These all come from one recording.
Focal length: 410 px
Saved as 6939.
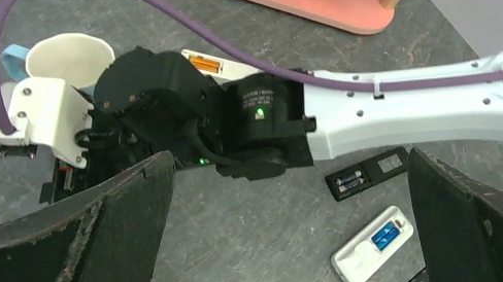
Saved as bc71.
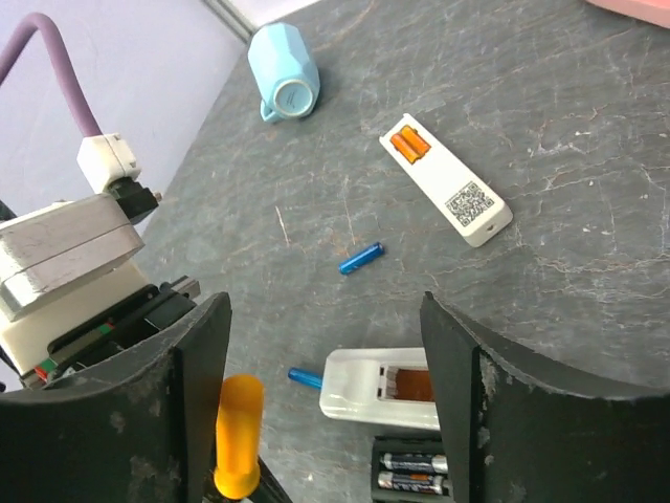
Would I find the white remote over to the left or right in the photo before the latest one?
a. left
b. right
b.
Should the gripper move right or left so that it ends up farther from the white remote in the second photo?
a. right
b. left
b.
